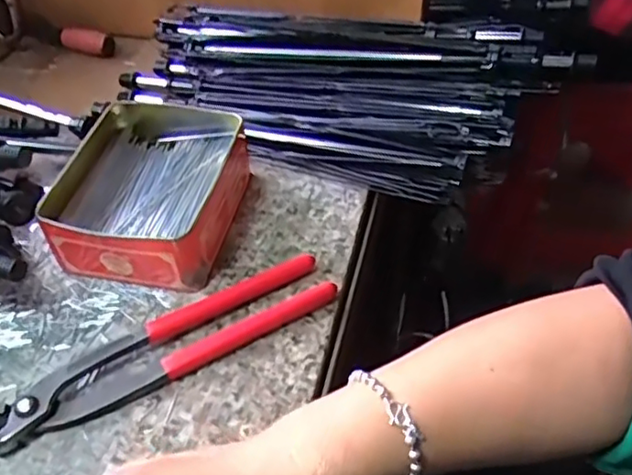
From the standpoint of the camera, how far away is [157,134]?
0.452 meters

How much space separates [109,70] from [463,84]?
1.099 feet

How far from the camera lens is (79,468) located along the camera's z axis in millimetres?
315

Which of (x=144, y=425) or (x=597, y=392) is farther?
(x=144, y=425)

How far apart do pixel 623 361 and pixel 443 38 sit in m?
0.293

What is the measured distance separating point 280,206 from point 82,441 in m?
0.191

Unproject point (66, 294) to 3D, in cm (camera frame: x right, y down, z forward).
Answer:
(-15.1, 3.5, 38.7)

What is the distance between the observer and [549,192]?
4.913 ft

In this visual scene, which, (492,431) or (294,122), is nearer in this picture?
(492,431)

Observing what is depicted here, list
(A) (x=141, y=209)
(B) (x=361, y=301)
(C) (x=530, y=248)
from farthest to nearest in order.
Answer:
(C) (x=530, y=248) → (B) (x=361, y=301) → (A) (x=141, y=209)

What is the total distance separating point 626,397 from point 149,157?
324 millimetres

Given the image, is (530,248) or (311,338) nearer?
(311,338)

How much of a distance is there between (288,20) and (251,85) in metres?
0.059

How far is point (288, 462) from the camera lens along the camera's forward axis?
10.09 inches

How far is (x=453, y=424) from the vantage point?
27.5 cm

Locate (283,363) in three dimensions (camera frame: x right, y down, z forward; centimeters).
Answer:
(-1.8, 7.0, 35.2)

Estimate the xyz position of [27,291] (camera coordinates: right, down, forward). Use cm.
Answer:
(-17.7, 3.3, 39.2)

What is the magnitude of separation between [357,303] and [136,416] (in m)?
0.729

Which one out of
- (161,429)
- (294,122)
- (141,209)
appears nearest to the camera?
(161,429)

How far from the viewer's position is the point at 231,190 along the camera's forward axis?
0.419 m

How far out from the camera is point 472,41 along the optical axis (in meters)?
0.474

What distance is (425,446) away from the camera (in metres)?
0.272

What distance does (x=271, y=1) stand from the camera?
59.4 cm
